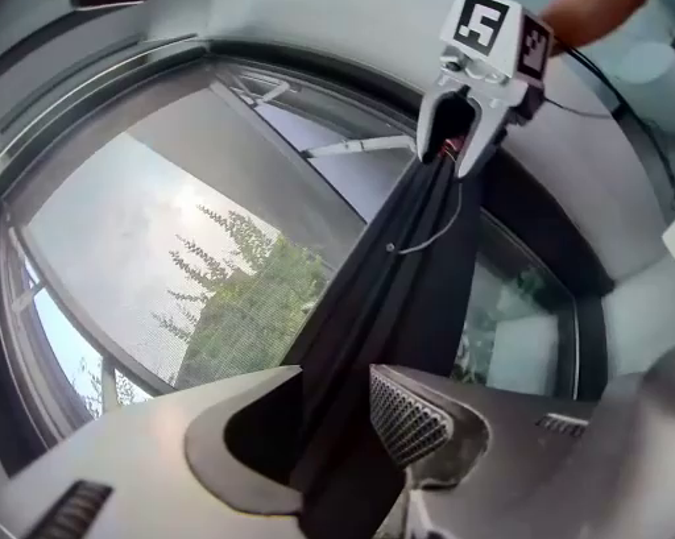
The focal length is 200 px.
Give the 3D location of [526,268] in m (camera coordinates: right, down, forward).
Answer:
(0.572, -0.003, 0.464)

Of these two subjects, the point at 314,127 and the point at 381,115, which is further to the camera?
the point at 314,127

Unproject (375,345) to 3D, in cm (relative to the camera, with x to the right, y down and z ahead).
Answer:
(2.3, 4.8, 11.8)

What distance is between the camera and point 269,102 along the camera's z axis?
456 mm

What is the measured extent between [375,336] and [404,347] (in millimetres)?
22

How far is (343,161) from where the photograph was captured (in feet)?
1.708

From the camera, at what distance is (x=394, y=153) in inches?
16.84

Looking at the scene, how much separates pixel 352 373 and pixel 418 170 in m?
0.254

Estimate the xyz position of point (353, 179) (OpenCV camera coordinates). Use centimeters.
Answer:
(4.8, -26.7, 56.0)

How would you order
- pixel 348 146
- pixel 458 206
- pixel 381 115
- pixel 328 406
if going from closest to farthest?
pixel 328 406
pixel 458 206
pixel 381 115
pixel 348 146

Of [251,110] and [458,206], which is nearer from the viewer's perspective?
[458,206]

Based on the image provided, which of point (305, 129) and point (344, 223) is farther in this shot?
point (344, 223)

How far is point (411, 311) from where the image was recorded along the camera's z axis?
0.429ft

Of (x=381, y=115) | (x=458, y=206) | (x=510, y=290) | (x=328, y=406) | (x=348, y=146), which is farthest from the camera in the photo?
(x=510, y=290)

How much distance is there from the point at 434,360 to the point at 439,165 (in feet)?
0.896

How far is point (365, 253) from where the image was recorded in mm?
164

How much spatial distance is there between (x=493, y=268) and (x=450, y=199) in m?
0.460

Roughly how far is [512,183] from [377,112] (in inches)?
13.16

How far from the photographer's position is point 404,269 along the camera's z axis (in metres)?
0.148

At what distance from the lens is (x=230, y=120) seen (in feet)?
1.648

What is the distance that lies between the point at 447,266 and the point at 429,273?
0.021 metres

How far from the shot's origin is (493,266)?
52.7 cm

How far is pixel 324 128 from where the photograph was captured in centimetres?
46.6
